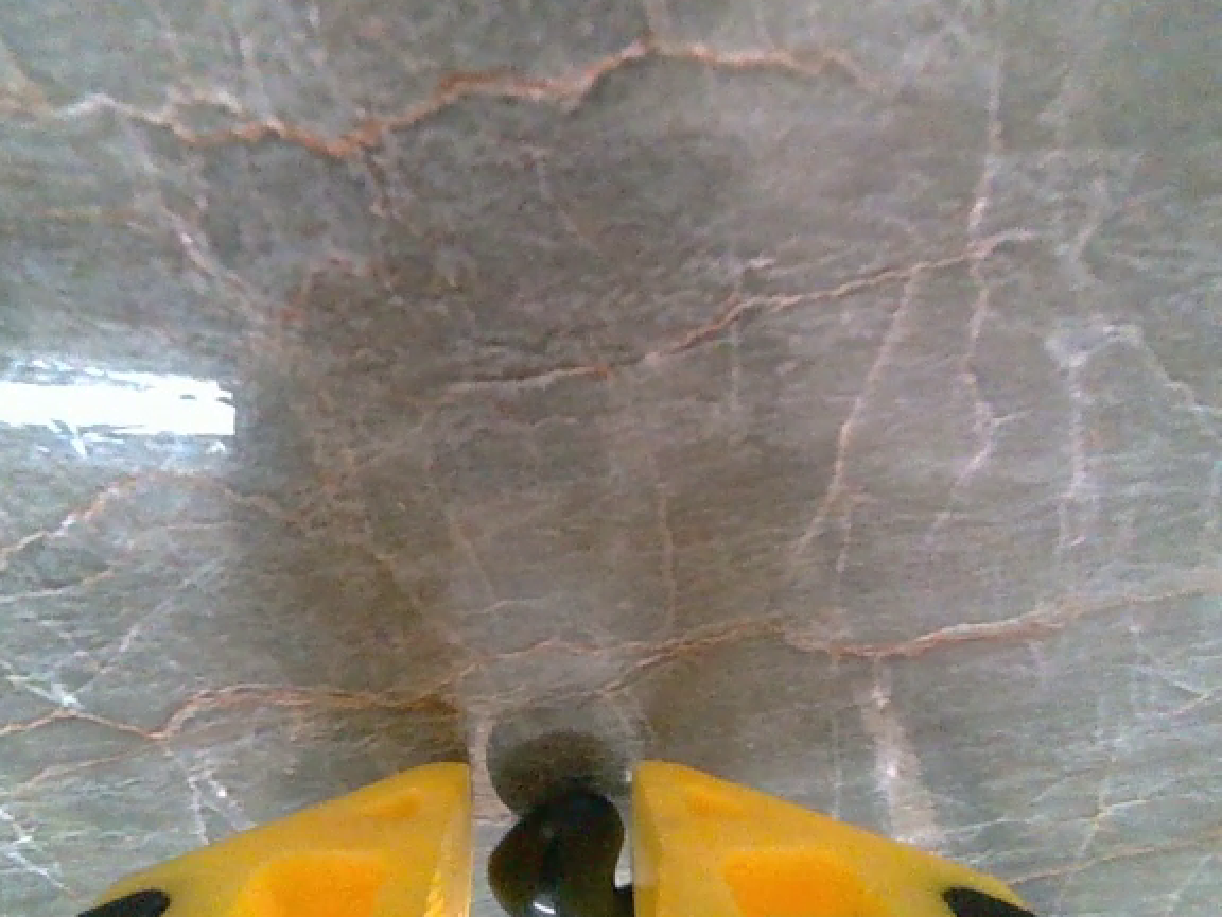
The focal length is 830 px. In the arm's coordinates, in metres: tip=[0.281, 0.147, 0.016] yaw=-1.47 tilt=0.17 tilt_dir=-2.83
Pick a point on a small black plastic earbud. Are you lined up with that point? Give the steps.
Small black plastic earbud: at (550, 871)
Going straight down, the gripper lands at: (555, 799)
Error right in the image ≈ -0.001 m
Error up in the image ≈ -0.001 m
Image right, in the arm's axes = (cos(yaw), sin(yaw)) = (cos(-1.47), sin(-1.47)) = (0.101, -0.995)
Image up, in the arm's axes = (-sin(yaw), cos(yaw)) = (0.995, 0.101)
Move = error right * image right + error up * image up = -0.001 * (0.101, -0.995) + (-0.001) * (0.995, 0.101) = (-0.001, 0.001) m
Target = tip + move = (0.281, 0.147) + (-0.001, 0.001) = (0.280, 0.148) m
Distance to move = sqrt((-0.001)^2 + 0.001^2) = 0.001 m
Lined up (within 0.02 m)? 0.001 < 0.02, so yes
